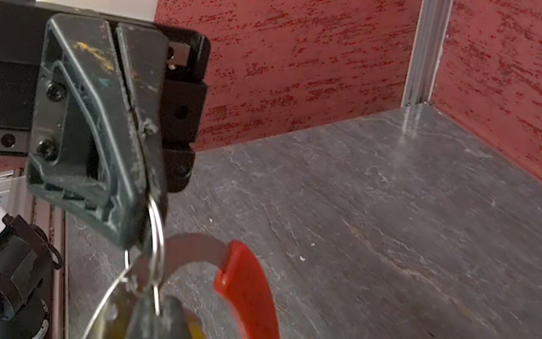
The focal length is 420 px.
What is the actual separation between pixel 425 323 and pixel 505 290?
113mm

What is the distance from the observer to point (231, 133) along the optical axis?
2.791ft

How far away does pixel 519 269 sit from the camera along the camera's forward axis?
0.647 metres

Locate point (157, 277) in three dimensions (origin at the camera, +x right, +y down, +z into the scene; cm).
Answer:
(-2.7, 2.3, 9.9)

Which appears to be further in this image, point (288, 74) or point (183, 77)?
point (288, 74)

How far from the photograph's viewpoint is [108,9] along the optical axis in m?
0.154

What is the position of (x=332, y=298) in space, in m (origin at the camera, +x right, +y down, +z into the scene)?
(0.064, 0.140, 0.583)

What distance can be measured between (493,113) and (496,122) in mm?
13

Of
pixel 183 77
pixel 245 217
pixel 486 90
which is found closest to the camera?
pixel 183 77

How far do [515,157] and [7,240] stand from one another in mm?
795

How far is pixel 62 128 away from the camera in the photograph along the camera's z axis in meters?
0.139

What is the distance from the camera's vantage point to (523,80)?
772mm

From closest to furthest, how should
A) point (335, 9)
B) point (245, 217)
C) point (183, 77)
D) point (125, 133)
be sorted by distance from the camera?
1. point (125, 133)
2. point (183, 77)
3. point (245, 217)
4. point (335, 9)

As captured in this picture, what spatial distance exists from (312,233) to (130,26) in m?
0.537

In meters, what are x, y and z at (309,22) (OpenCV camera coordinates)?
(0.068, -0.251, 0.778)

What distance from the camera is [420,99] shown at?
3.141 feet

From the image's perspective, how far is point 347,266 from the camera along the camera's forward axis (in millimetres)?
621

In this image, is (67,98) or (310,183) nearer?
(67,98)

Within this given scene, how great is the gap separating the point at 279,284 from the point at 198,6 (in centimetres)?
41.1

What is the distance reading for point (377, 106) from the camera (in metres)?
0.968

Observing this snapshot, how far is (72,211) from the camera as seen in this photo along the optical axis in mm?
127

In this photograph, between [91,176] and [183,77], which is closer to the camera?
[91,176]

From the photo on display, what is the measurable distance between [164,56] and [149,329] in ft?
0.293
